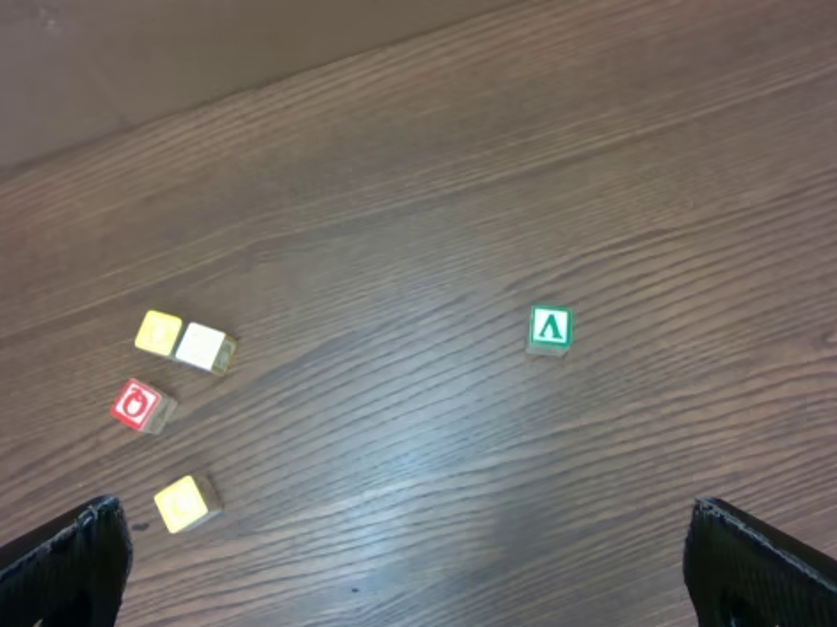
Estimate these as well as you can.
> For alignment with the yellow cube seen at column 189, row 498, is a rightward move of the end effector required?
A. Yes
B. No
B
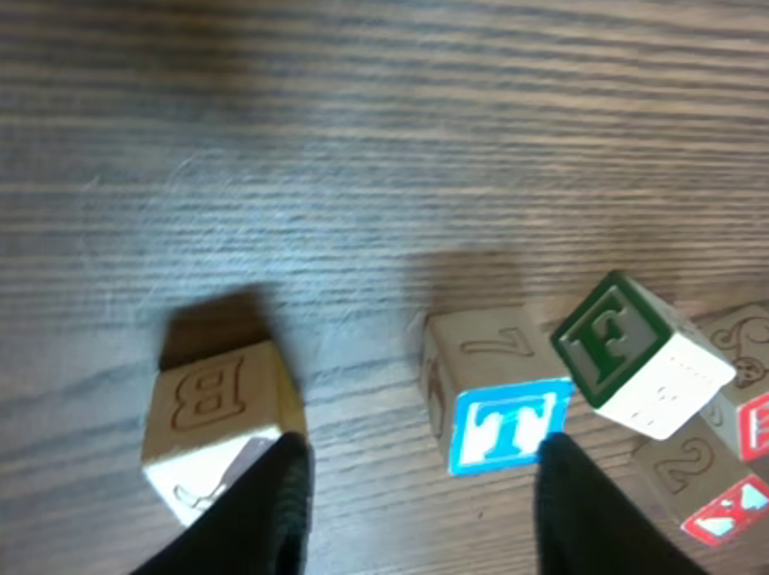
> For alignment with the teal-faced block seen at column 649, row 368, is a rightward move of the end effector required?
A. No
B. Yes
B
